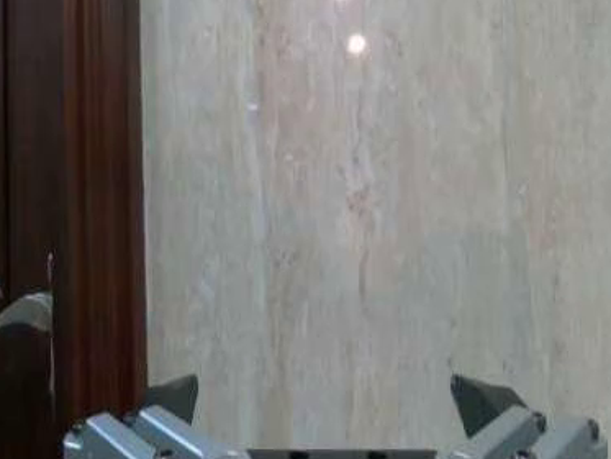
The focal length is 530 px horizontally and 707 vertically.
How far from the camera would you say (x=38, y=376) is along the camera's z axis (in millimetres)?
481

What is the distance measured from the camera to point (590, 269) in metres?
0.32

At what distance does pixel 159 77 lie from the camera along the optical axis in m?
0.37

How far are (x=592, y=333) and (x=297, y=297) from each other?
18.1 centimetres

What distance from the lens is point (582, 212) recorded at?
32.4 cm

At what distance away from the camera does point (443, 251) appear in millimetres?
335

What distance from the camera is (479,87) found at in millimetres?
334

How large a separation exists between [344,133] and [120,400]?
197 millimetres

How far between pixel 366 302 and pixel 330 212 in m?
0.05

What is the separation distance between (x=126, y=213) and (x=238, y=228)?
73 mm

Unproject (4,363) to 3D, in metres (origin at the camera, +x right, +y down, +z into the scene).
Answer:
(-0.281, 0.093, 0.487)

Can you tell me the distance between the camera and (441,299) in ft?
1.10

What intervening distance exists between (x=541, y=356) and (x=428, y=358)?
68 mm

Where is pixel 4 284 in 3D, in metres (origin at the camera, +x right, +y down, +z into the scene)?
(-0.283, 0.038, 0.490)

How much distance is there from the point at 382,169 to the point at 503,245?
83 mm

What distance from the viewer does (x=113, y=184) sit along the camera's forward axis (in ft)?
1.14

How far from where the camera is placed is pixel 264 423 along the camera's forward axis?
1.152ft

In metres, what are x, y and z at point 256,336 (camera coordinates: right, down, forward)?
(-0.033, 0.053, 0.353)
